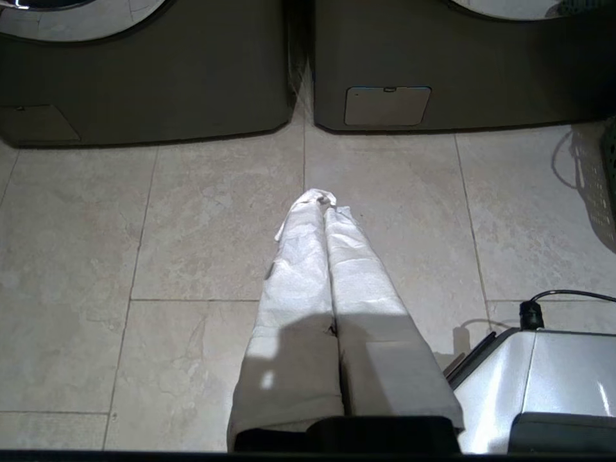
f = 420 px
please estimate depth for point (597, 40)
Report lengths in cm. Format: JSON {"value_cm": 77.2}
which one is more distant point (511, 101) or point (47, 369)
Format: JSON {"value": "point (511, 101)"}
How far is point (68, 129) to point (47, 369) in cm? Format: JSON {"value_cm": 50.8}
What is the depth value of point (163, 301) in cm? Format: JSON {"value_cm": 82.6}
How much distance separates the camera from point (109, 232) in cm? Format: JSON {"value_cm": 89.0}
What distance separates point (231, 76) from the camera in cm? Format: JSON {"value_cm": 81.2}
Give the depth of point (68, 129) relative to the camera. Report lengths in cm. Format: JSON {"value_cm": 89.3}
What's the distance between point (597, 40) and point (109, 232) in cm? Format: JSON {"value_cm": 101.3}
